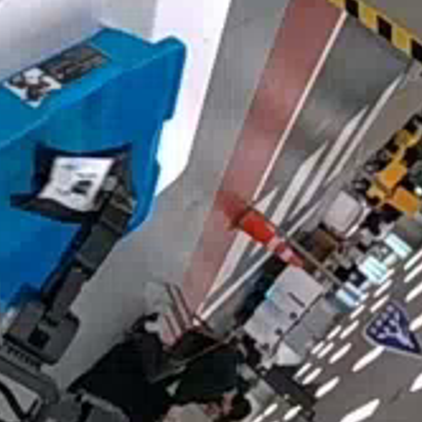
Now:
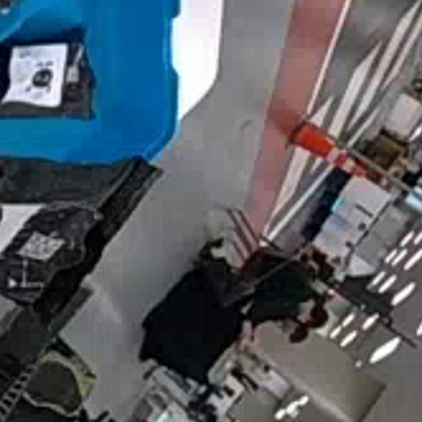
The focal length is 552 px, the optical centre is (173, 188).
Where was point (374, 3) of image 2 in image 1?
[325, 106]
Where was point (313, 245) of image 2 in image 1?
[244, 329]
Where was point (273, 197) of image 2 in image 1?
[211, 276]
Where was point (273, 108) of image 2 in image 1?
[222, 191]
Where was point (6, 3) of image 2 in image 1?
[33, 97]
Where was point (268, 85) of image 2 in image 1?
[220, 168]
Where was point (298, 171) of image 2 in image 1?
[238, 254]
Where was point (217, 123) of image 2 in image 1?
[167, 199]
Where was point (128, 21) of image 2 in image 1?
[125, 116]
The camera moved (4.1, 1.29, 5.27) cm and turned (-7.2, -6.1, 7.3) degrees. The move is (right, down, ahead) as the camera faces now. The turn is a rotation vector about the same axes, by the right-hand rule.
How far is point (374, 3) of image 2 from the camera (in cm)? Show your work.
Match in image 1: (325, 106)
Lens distortion: small
Corrected for the turn = (325, 106) rotated by (7.2, 6.1, -7.3) degrees = (379, 5)
Disparity in x = 379 - 374 = 5 px, too small to triangulate
Estimated depth: about 452.4 cm
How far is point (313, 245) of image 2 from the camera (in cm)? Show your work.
Match in image 1: (244, 329)
Lens distortion: small
Corrected for the turn = (244, 329) rotated by (7.2, 6.1, -7.3) degrees = (315, 246)
Disparity in x = 315 - 313 = 2 px, too small to triangulate
Estimated depth: about 850.8 cm
